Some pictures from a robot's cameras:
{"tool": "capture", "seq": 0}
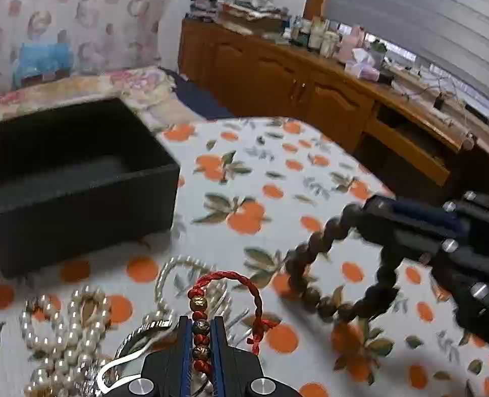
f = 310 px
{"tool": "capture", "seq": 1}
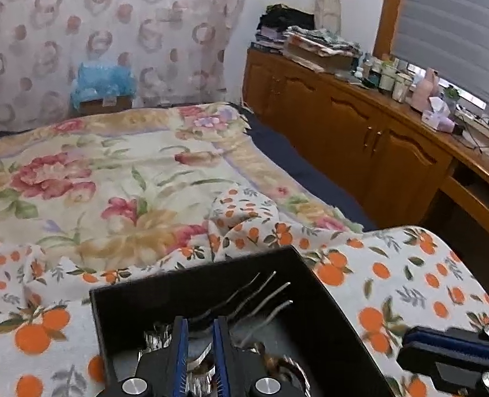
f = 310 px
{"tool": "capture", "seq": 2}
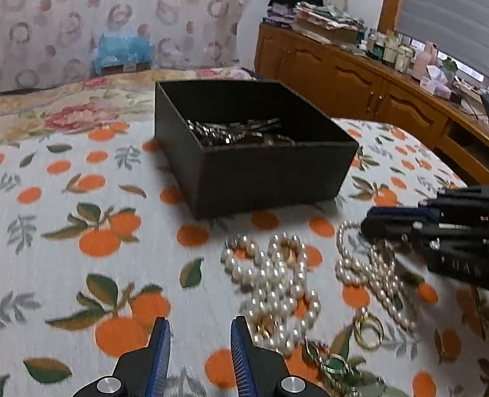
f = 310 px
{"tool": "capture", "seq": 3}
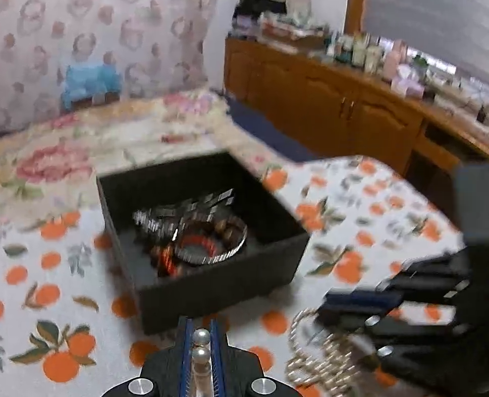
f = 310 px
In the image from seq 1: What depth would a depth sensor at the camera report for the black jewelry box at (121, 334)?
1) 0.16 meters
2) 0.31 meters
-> 1
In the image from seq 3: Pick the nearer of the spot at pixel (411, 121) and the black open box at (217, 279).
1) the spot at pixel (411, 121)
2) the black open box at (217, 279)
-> 2
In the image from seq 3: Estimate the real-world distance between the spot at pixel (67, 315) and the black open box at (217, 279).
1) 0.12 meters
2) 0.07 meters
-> 1
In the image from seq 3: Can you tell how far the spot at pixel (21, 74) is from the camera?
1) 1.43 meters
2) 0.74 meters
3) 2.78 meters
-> 1
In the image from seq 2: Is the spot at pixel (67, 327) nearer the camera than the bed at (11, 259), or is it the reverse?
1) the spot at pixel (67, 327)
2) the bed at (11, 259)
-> 1
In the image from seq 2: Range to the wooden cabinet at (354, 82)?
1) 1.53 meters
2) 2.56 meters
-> 1
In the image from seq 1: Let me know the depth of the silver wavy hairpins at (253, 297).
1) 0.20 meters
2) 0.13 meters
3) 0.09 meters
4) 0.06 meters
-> 1
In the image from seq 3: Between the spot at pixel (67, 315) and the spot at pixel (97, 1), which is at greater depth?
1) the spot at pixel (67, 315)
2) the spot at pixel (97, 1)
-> 2
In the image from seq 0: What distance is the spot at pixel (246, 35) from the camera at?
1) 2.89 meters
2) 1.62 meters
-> 2
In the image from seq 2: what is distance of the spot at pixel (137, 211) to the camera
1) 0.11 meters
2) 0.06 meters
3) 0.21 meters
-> 3
